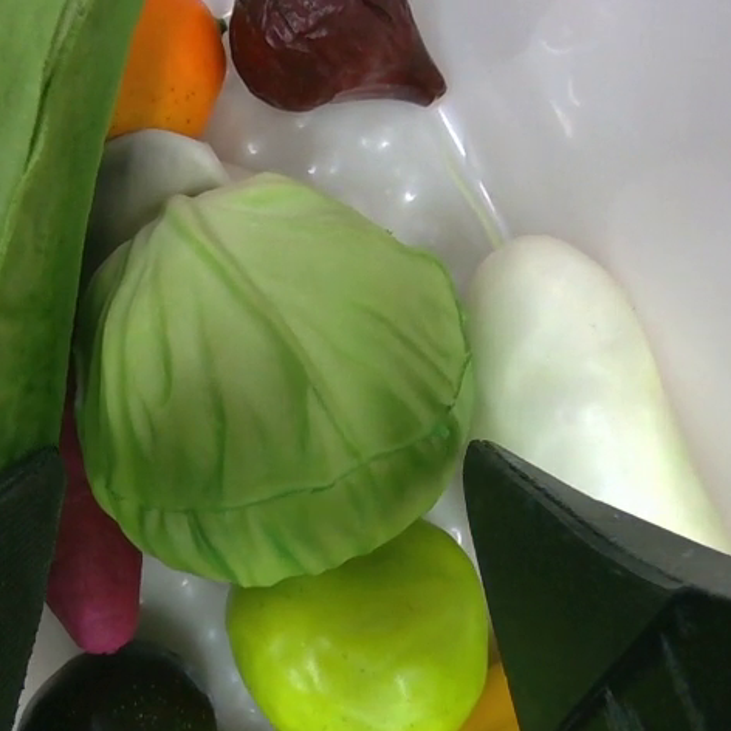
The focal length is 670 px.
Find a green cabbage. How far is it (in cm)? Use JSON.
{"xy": [273, 355], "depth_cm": 12.6}
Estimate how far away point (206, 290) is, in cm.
13.2
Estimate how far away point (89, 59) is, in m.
0.128
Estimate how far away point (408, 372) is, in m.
0.132
